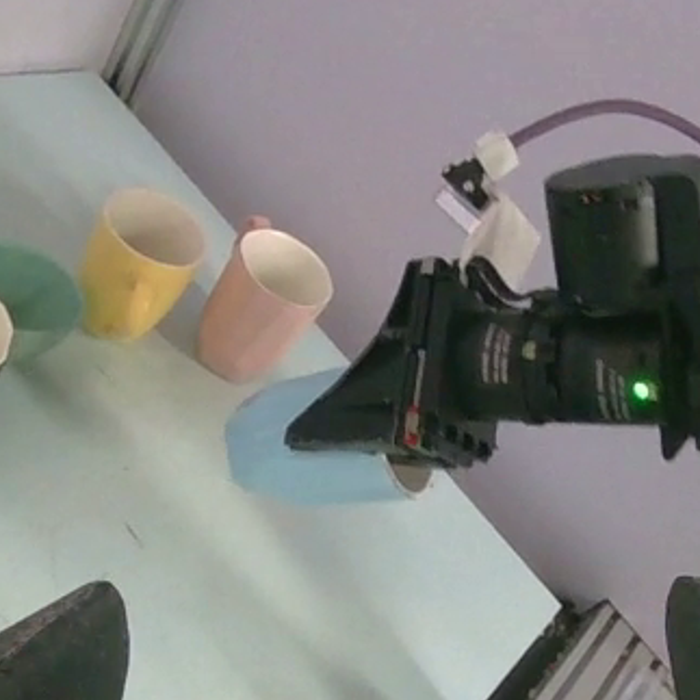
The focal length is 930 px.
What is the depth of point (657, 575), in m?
0.875
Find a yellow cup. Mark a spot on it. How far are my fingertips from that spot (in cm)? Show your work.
Where the fingertips would meet: pixel (394, 594), depth ≈ 14.9 cm
Yellow cup: pixel (146, 250), depth ≈ 72.4 cm
Forward = object depth - fingertip depth = 72.4 - 14.9 = 57.5 cm
Right of the fingertips ≈ -19.9 cm
Down from the fingertips ≈ -19.9 cm
Total distance = sqrt(forward^2 + right^2 + down^2) = sqrt(57.5^2 + (-19.9)^2 + (-19.9)^2) = 64.0 cm
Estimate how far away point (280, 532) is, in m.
0.733
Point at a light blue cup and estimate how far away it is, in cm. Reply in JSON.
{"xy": [306, 477], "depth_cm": 52.8}
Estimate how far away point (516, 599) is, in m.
0.851
